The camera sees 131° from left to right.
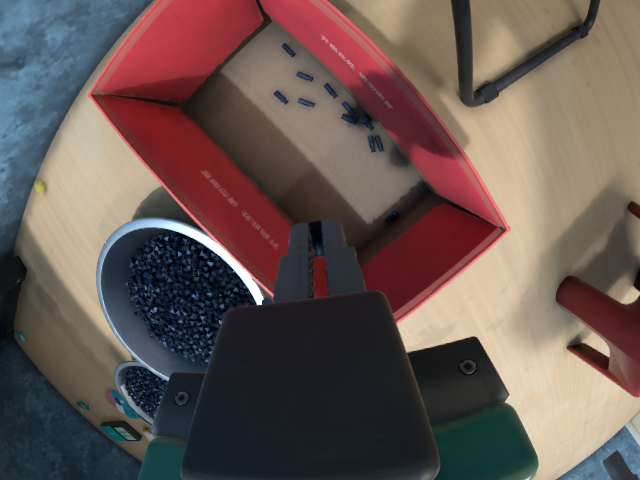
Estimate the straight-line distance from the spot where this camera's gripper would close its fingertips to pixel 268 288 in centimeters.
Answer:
7.3

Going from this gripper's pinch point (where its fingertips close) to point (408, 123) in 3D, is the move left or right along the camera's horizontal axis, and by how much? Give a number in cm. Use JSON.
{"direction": "right", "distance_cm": 7.6}

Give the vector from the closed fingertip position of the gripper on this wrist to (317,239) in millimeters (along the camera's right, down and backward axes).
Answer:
(0, 4, 3)

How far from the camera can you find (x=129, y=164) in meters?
0.368

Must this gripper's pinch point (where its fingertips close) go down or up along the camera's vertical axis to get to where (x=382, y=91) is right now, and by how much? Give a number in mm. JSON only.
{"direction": "up", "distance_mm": 117}

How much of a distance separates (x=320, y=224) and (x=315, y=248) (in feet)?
0.048

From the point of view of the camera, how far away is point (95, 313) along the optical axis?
1.552ft

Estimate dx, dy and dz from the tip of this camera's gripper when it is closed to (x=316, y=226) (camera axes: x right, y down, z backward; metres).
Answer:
(0.000, -0.004, 0.004)

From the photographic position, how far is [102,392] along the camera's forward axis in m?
0.581

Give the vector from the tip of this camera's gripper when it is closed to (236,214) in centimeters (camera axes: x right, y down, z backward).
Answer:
(-7.5, -2.0, -8.0)

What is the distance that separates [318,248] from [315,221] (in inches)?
0.63

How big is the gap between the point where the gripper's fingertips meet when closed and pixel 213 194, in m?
0.122

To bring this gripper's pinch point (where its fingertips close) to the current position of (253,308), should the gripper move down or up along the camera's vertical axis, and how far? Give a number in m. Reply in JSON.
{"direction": "down", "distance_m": 0.016}

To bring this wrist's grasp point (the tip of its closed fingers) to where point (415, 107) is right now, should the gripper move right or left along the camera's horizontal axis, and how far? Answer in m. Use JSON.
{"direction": "right", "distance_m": 0.069}

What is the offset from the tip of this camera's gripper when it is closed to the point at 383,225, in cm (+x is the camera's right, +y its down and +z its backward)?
(9.1, -1.6, -21.7)

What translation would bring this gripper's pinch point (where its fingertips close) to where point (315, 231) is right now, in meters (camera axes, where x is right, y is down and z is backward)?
(-0.001, -0.001, 0.004)

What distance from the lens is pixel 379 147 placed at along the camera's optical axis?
344 millimetres

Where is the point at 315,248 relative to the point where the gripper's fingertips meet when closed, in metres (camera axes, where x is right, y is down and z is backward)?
(-0.001, 0.009, 0.002)

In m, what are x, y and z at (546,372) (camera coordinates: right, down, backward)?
(0.581, 0.340, -0.496)
